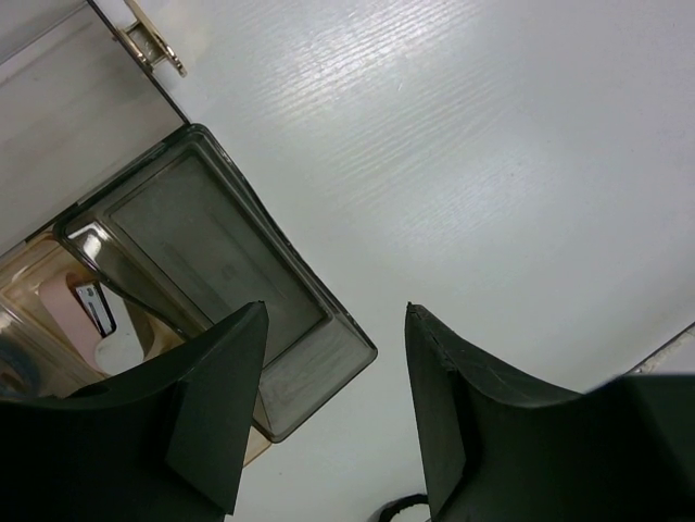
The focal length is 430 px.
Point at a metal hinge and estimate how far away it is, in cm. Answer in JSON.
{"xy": [146, 42], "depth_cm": 19.4}
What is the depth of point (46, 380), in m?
0.253
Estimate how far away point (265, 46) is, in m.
0.244
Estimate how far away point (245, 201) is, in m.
0.264
